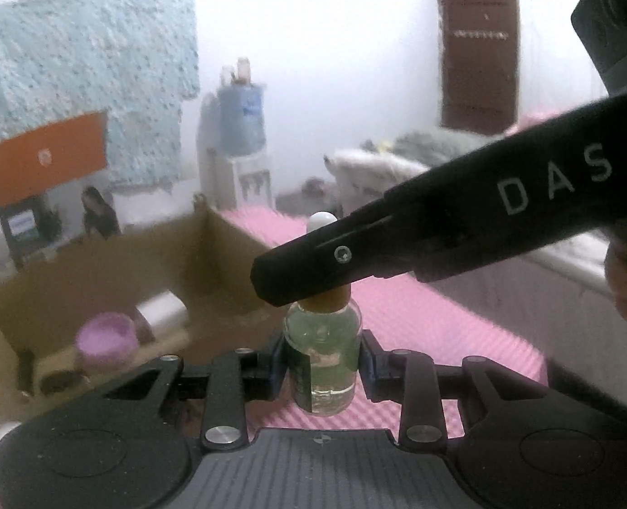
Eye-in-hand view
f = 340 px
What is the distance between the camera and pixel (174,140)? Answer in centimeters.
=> approximately 165.5 centimeters
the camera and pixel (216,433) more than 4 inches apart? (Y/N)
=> N
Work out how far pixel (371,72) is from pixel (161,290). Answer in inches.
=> approximately 93.2 inches
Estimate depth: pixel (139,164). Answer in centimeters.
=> approximately 158.4 centimeters
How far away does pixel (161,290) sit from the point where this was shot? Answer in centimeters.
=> approximately 38.0 centimeters
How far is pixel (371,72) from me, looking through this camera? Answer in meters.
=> approximately 2.212 meters
